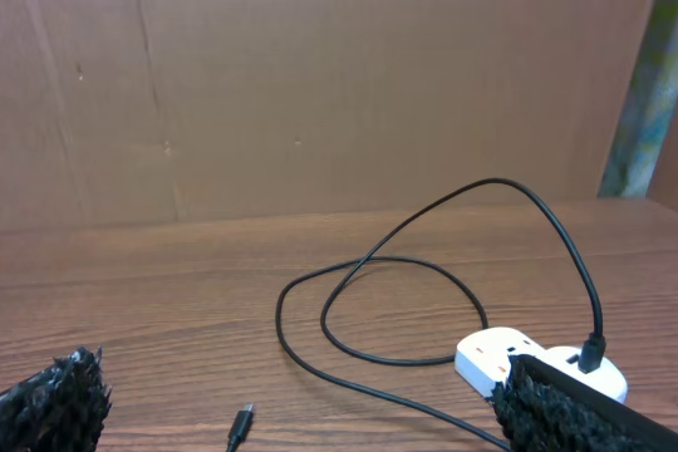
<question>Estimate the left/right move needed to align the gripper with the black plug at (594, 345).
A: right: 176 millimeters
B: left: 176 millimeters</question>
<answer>A</answer>
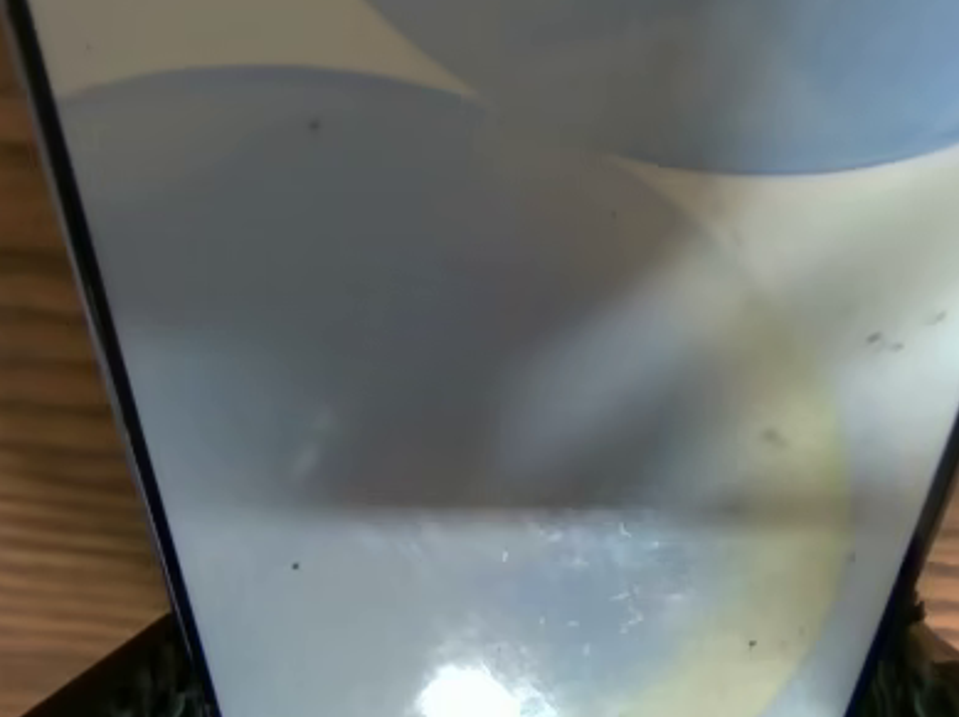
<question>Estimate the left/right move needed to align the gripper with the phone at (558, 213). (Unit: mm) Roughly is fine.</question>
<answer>right: 6 millimeters</answer>
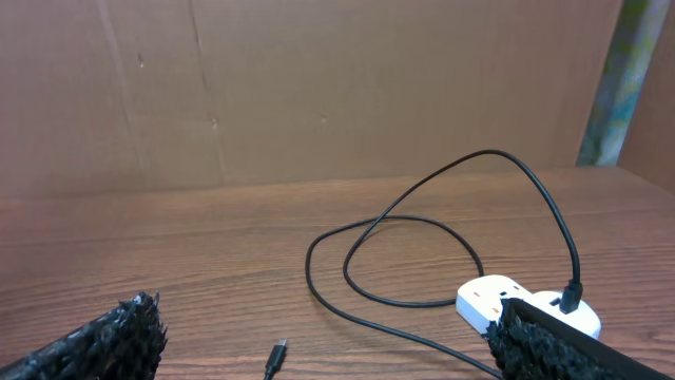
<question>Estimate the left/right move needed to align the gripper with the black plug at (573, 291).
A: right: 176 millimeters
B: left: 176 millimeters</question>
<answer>A</answer>
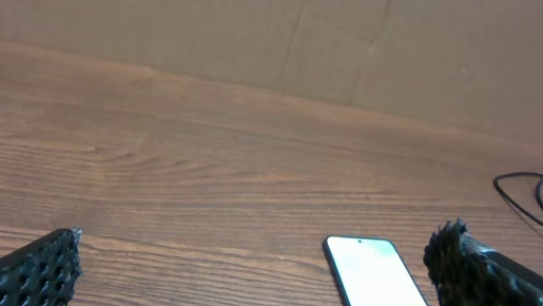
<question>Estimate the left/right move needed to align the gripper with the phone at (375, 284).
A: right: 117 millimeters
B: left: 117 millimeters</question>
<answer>A</answer>
